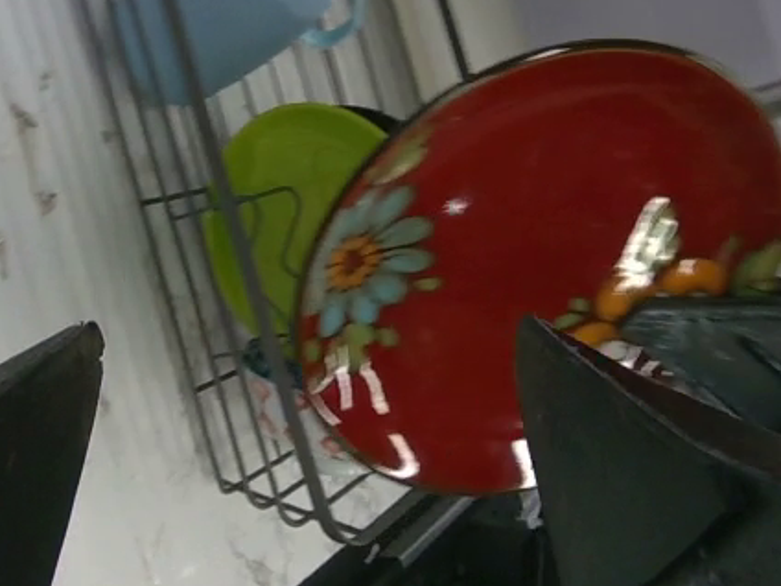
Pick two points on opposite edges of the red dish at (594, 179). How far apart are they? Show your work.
Actual size ≈ 15.3 cm
Edge pixels: (325, 419), (734, 85)
Apparent size = √((734 − 325)² + (419 − 85)²) = 528 px
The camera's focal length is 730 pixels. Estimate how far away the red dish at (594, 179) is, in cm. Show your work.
Depth = focal length × actual size / apparent size = 730 × 15.3 / 528 = 21.2 cm
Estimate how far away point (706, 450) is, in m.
0.080
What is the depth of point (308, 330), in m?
0.218
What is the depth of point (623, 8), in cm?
69.7
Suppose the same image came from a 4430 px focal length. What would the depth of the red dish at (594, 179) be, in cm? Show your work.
Depth = focal length × actual size / apparent size = 4430 × 15.3 / 528 = 128.4 cm
